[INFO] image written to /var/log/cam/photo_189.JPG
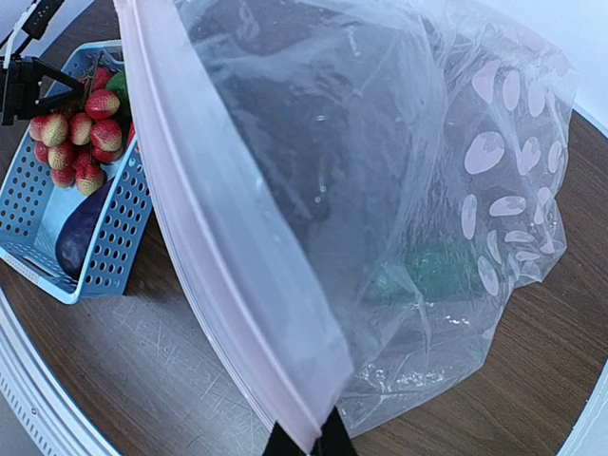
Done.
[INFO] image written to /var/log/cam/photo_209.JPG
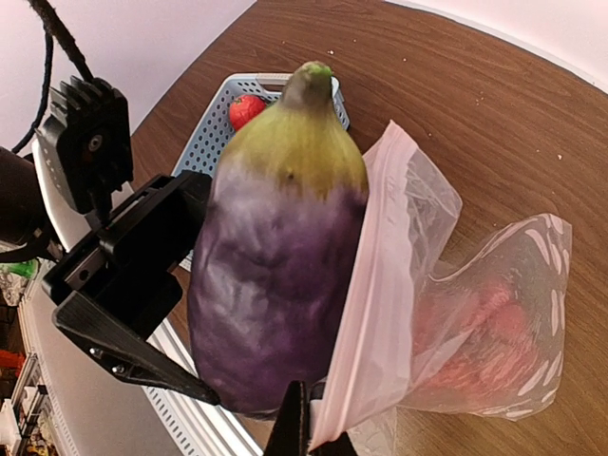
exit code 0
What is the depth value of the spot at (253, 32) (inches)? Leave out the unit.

25.1

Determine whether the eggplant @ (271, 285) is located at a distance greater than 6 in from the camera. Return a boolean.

False

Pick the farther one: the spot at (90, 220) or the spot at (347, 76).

spot at (347, 76)

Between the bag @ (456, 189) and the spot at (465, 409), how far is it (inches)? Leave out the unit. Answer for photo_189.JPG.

8.8

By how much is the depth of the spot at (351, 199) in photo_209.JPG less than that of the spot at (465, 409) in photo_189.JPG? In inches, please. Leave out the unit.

6.5

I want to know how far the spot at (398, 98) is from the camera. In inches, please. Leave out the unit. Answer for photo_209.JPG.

17.2

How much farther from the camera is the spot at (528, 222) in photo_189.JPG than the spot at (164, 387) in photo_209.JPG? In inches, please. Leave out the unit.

6.6

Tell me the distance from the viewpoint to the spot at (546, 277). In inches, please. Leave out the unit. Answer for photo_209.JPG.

11.3

